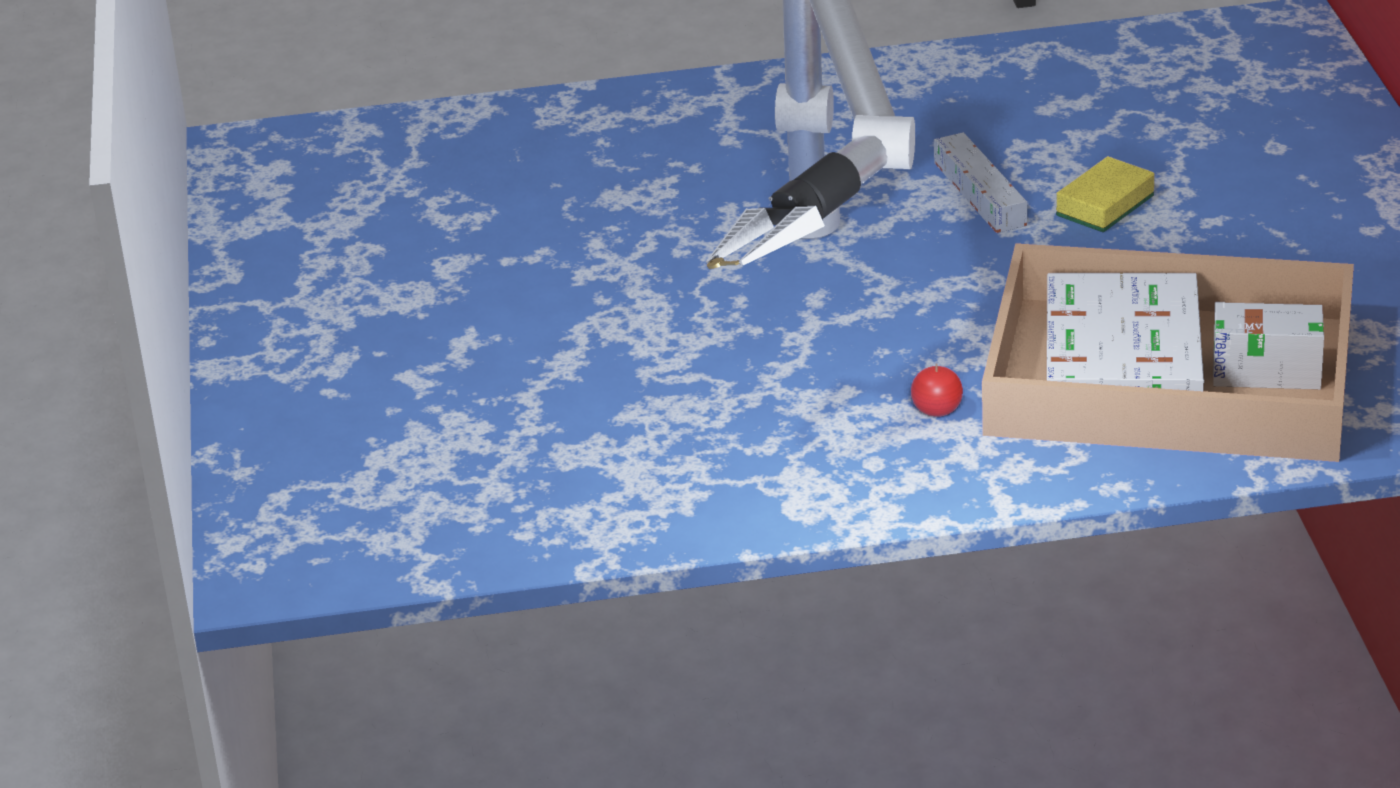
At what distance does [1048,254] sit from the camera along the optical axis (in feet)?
12.52

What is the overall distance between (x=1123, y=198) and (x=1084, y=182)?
58 mm

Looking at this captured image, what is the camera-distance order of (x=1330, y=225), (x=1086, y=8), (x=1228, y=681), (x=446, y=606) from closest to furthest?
(x=446, y=606)
(x=1330, y=225)
(x=1228, y=681)
(x=1086, y=8)

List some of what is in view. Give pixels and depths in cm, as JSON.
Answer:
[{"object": "box", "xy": [1124, 330], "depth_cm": 367.7}]

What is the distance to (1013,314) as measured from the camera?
3763mm

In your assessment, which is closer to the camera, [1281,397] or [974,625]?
[1281,397]

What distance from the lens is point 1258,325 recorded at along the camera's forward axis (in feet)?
11.96

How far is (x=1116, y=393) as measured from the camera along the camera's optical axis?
140.11 inches

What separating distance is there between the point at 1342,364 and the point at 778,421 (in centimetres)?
64.3

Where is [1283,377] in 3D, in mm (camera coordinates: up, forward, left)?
(19, 3660, -672)

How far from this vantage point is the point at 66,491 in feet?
17.04

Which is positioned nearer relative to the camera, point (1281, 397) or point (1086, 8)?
point (1281, 397)

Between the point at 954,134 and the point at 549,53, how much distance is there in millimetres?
2280

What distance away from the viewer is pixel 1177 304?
3.72m

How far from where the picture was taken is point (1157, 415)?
3564mm

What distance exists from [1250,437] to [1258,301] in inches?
11.40

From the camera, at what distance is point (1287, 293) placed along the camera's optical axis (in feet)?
12.39

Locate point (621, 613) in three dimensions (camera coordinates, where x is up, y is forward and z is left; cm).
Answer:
(-33.5, 484.5, 12.0)
